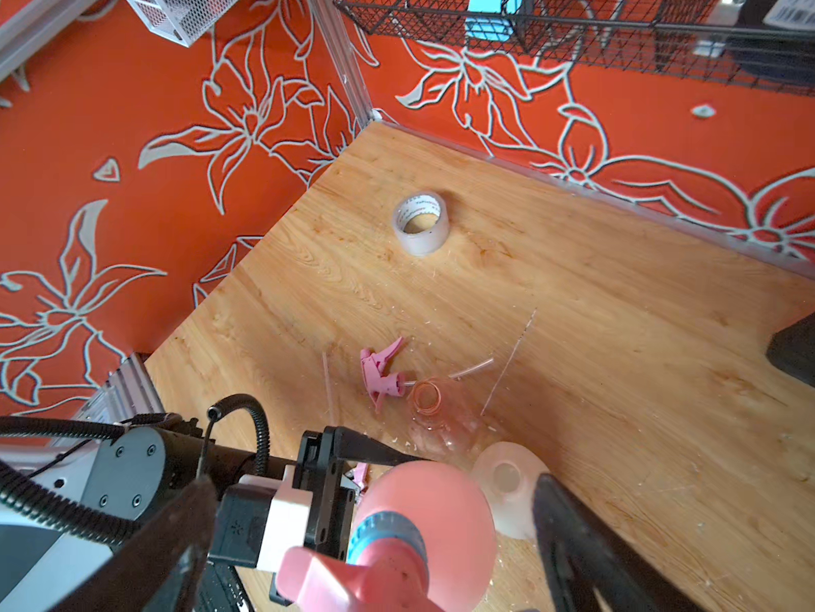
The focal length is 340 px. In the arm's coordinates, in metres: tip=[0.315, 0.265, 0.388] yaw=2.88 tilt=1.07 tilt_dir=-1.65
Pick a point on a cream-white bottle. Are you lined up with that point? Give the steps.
Cream-white bottle: pixel (505, 483)
Where the gripper would land, going straight down: (479, 526)
Gap right in the picture ≈ 0.035 m
Gap up in the picture ≈ 0.026 m
Picture right, in the arm's axes = (cos(yaw), sin(yaw)) = (cos(2.88), sin(2.88)) = (-0.966, 0.259)
Picture up, in the arm's axes = (-sin(yaw), cos(yaw)) = (-0.259, -0.966)
Move = gap right × picture right + gap up × picture up = 0.035 × (-0.966, 0.259) + 0.026 × (-0.259, -0.966) = (-0.041, -0.016) m
New position = tip + move = (0.315, 0.265) + (-0.041, -0.016) = (0.274, 0.249) m
Distance to move = √((-0.041)² + (-0.016)²) = 0.044 m
Lined up (within 0.02 m)? 0.044 ≥ 0.02, so no
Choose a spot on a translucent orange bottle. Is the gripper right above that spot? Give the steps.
Translucent orange bottle: pixel (442, 413)
Where the gripper would land, going straight down: (479, 526)
Gap right in the picture ≈ -0.014 m
Gap up in the picture ≈ 0.090 m
Picture right, in the arm's axes = (cos(yaw), sin(yaw)) = (cos(2.88), sin(2.88)) = (-0.966, 0.259)
Picture up, in the arm's axes = (-sin(yaw), cos(yaw)) = (-0.259, -0.966)
Move = gap right × picture right + gap up × picture up = -0.014 × (-0.966, 0.259) + 0.090 × (-0.259, -0.966) = (-0.010, -0.091) m
New position = tip + move = (0.315, 0.265) + (-0.010, -0.091) = (0.305, 0.174) m
Distance to move = √((-0.010)² + (-0.091)²) = 0.092 m
Lined up (within 0.02 m)? 0.092 ≥ 0.02, so no
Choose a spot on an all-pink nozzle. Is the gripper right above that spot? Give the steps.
All-pink nozzle: pixel (381, 374)
Where the gripper would land, going straight down: (479, 526)
Gap right in the picture ≈ -0.112 m
Gap up in the picture ≈ 0.177 m
Picture right, in the arm's axes = (cos(yaw), sin(yaw)) = (cos(2.88), sin(2.88)) = (-0.966, 0.259)
Picture up, in the arm's axes = (-sin(yaw), cos(yaw)) = (-0.259, -0.966)
Move = gap right × picture right + gap up × picture up = -0.112 × (-0.966, 0.259) + 0.177 × (-0.259, -0.966) = (0.062, -0.200) m
New position = tip + move = (0.315, 0.265) + (0.062, -0.200) = (0.377, 0.065) m
Distance to move = √(0.062² + (-0.200)²) = 0.209 m
Lined up (within 0.02 m)? 0.209 ≥ 0.02, so no
